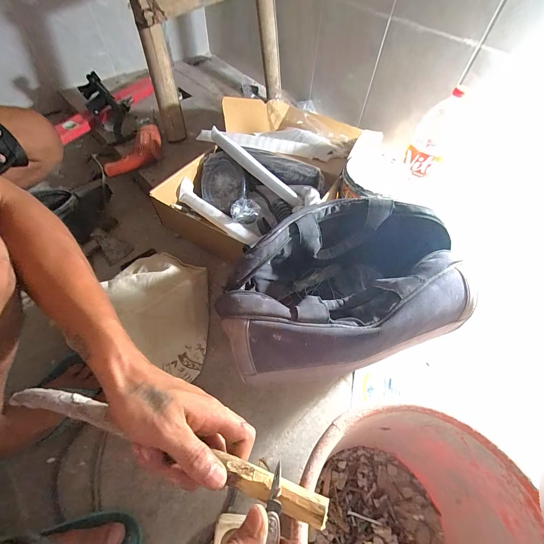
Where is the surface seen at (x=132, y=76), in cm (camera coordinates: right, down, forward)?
(-62.4, -87.4, 121.4)

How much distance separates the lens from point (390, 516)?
404 millimetres

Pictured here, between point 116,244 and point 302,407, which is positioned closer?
point 302,407

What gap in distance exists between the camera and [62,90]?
43.44 inches

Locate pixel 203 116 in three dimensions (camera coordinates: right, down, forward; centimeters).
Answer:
(-27.4, -62.5, 109.1)

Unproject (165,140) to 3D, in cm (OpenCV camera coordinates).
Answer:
(-36.2, -44.5, 92.2)

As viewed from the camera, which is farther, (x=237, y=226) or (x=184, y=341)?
(x=237, y=226)

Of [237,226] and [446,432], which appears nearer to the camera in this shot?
[446,432]

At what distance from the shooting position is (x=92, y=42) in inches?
45.07

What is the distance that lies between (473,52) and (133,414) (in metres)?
1.012

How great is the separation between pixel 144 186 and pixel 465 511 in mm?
1093

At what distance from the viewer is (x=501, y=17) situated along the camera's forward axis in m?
0.625

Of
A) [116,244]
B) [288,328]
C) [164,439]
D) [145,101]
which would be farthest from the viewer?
[145,101]

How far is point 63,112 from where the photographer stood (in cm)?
114.5

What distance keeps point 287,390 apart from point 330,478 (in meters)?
0.149

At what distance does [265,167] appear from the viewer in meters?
0.702

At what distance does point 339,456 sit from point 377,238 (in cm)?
36.5

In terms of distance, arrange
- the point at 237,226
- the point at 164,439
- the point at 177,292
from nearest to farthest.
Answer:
1. the point at 164,439
2. the point at 177,292
3. the point at 237,226

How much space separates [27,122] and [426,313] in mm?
937

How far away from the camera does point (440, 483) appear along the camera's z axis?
15.51 inches

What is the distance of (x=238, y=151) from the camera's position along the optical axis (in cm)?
70.0

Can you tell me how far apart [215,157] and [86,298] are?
56.0cm

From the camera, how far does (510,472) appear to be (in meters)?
0.304
